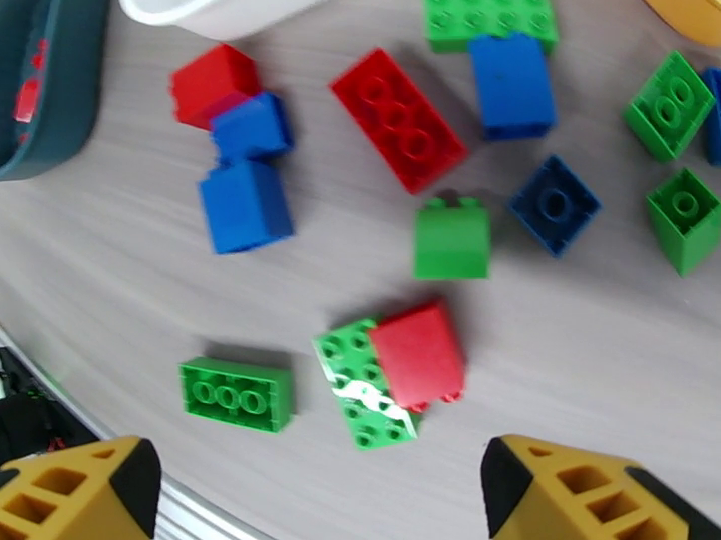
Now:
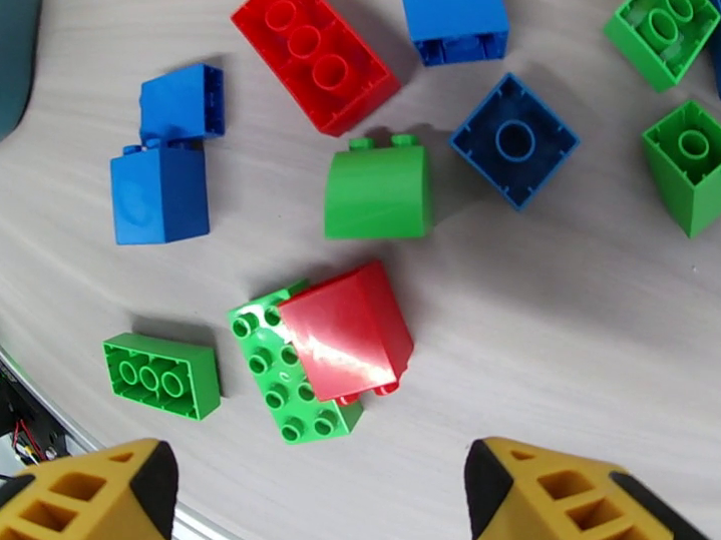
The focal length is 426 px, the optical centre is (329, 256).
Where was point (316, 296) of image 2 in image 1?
[401, 323]
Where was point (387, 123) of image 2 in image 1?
[454, 186]
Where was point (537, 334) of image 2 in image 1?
[564, 353]
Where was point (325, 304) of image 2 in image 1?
[409, 330]
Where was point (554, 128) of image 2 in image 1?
[581, 195]
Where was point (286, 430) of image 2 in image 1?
[359, 437]
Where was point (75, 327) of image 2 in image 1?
[137, 350]
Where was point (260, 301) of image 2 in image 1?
[345, 327]
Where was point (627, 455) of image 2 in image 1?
[638, 453]
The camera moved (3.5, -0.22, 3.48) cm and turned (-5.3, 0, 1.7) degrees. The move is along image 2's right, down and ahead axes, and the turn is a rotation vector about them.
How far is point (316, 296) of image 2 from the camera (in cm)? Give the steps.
Same point in image 1: (401, 323)
Lens distortion: small
With the camera's turn undone = (401, 323) rotated by (5.3, 0, -1.7) degrees = (402, 281)
Parallax in x = 402 − 316 = 86 px
Pixels from centre = 402 − 329 = 73 px
Depth = (focal length × move right − pixels from centre × move ahead) ÷ parallax = (426 × 3.5 − 73 × 3.48) ÷ 86 = (1491 − 254.04) ÷ 86 = 1236.96 ÷ 86 = 14.4 cm
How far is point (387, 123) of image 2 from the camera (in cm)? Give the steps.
Same point in image 1: (454, 186)
Lens distortion: small
With the camera's turn undone = (454, 186) rotated by (5.3, 0, -1.7) degrees = (454, 141)
Parallax in x = 454 − 387 = 67 px
Pixels from centre = 454 − 329 = 125 px
Depth = (focal length × move right − pixels from centre × move ahead) ÷ parallax = (426 × 3.5 − 125 × 3.48) ÷ 67 = (1491 − 435) ÷ 67 = 1056 ÷ 67 = 15.8 cm
